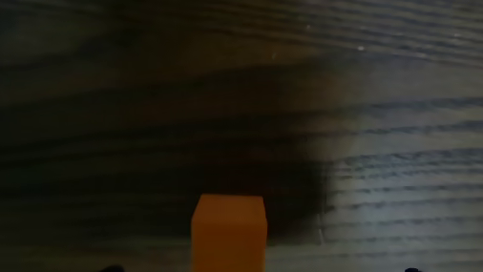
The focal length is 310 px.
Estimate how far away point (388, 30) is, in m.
0.116
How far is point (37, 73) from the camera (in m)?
0.114
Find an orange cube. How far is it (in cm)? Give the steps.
Location: (229, 238)
Edges: (191, 239), (266, 239)
Span in pixels = 266 - 191 = 75 px
True span ≈ 2.5 cm
Distance = focal length * true span / span in pixels = 310 * 2.5 / 75 = 10.3 cm
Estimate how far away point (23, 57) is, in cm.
11.2
